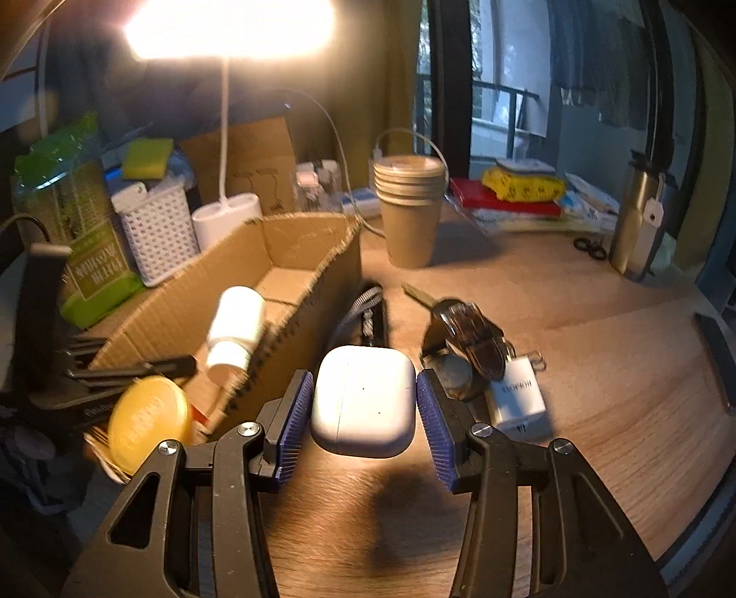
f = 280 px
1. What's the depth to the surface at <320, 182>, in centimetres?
About 29.0 cm from the camera.
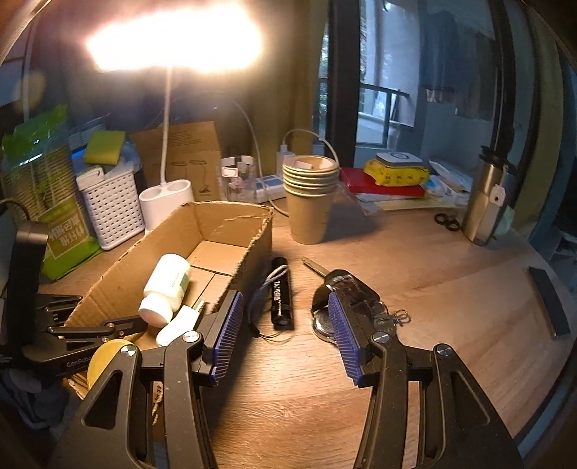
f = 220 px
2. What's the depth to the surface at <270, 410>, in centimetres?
About 13.6 cm from the camera.
